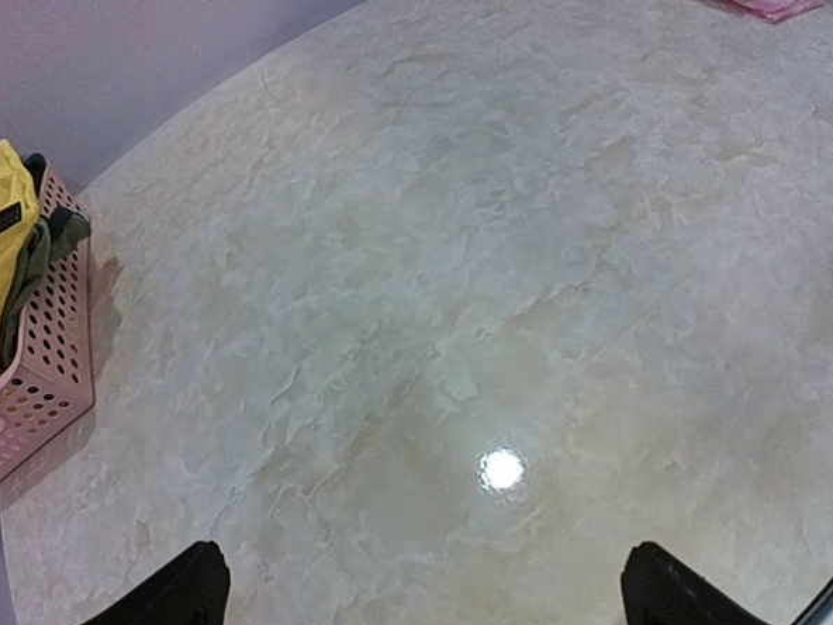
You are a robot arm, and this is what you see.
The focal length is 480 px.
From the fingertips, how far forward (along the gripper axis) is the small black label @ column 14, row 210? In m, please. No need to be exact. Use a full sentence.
Moving straight along its axis, the tool tip reaches the level of the small black label @ column 14, row 210 after 0.19 m.

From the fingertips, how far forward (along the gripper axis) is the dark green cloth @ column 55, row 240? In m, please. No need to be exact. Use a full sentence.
Moving straight along its axis, the tool tip reaches the level of the dark green cloth @ column 55, row 240 after 0.24 m.

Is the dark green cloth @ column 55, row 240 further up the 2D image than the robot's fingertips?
Yes.

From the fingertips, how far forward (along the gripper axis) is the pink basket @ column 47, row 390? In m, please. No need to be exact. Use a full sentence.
Moving straight along its axis, the tool tip reaches the level of the pink basket @ column 47, row 390 after 0.16 m.

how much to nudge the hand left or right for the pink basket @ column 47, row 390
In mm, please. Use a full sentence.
The lateral move that lines the hand up with the pink basket @ column 47, row 390 is 268 mm to the left.

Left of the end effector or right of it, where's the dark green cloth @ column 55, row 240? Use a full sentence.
Compared with the jaws, the dark green cloth @ column 55, row 240 is off to the left.

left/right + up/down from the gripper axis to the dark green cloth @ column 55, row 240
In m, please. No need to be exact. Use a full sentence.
It's 0.29 m to the left and 0.03 m up in the gripper's frame.

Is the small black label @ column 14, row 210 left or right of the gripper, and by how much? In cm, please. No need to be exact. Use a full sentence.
To be in line with the small black label @ column 14, row 210, the fingertips should slide 28 cm to the left.

